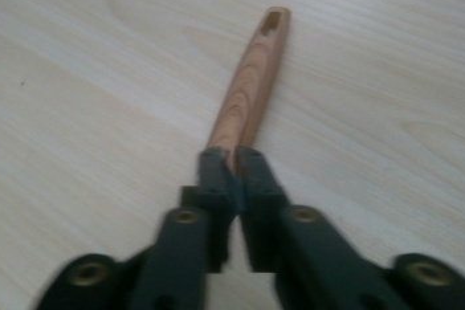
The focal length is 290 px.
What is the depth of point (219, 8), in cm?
18.9
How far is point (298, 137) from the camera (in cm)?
16.0
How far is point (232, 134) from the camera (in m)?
0.14
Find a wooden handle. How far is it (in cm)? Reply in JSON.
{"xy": [235, 130], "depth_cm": 13.7}
